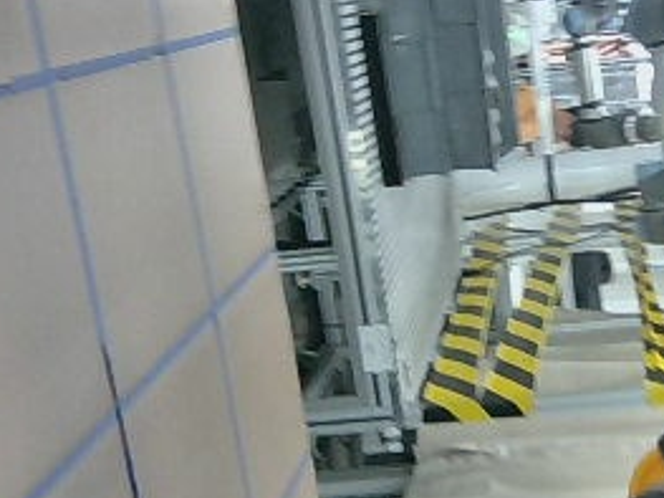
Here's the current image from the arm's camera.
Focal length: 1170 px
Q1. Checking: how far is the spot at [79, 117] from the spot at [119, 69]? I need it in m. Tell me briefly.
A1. The straight-line distance between the spot at [79, 117] and the spot at [119, 69] is 0.076 meters.

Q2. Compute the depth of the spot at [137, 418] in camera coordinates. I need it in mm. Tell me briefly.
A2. The spot at [137, 418] has a depth from the camera of 859 millimeters.

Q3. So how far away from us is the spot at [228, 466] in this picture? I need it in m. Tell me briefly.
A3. The spot at [228, 466] is at a depth of 1.017 meters.

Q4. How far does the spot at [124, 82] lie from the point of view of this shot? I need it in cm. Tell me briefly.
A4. The estimated depth of the spot at [124, 82] from the camera is 87.1 centimeters.

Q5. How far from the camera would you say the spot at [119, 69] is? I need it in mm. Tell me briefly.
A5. In camera coordinates, the spot at [119, 69] has a depth of 863 millimeters.

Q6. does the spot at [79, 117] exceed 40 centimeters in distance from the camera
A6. Yes.

